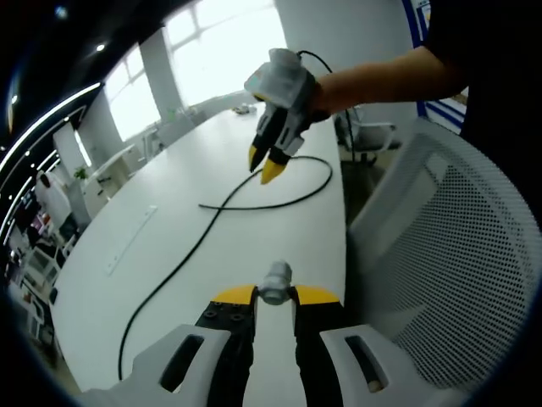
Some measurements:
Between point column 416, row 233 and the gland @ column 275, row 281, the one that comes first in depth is the gland @ column 275, row 281.
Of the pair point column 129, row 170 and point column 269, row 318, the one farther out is point column 129, row 170.
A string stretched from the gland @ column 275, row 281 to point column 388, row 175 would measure 21 centimetres.
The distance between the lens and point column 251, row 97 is 201 centimetres.
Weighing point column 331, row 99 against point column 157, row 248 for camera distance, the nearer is point column 331, row 99.
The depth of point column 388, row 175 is 21 centimetres.
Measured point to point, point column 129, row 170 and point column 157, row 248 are 307 centimetres apart.
